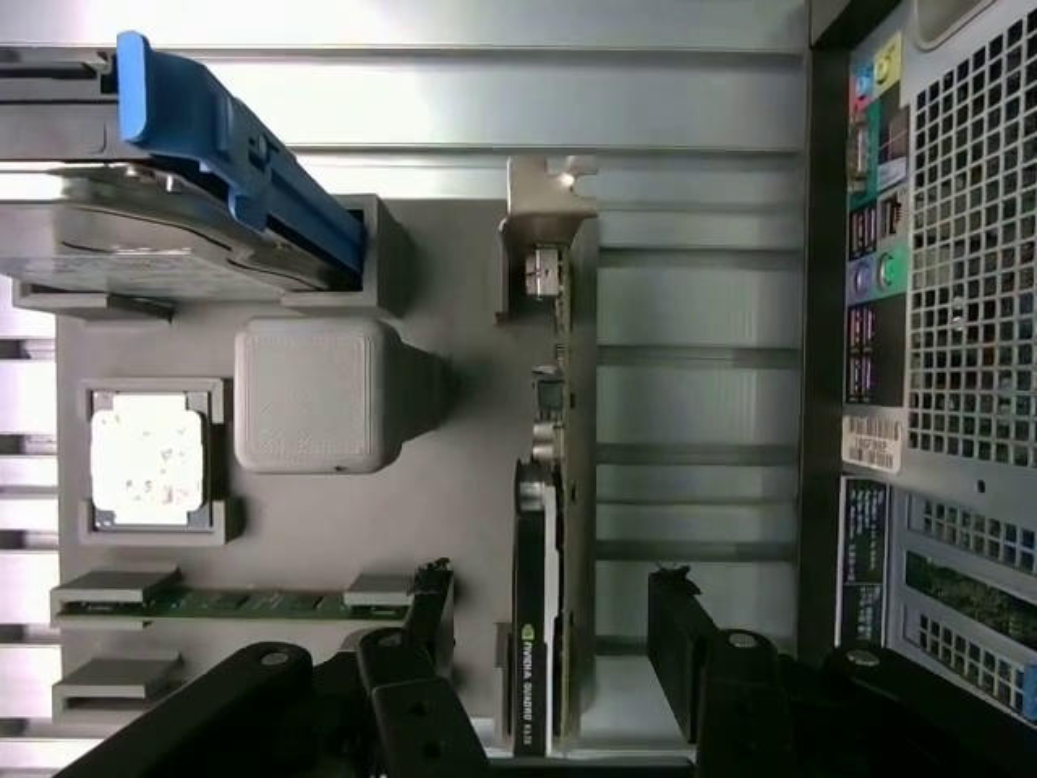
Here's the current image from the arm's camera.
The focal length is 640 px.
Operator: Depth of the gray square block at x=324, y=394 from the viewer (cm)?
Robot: Around 11.4 centimetres.
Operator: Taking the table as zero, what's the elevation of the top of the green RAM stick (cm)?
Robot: Its top is 2.3 centimetres up.
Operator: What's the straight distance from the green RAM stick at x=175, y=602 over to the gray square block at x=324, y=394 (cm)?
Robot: 17.7 centimetres
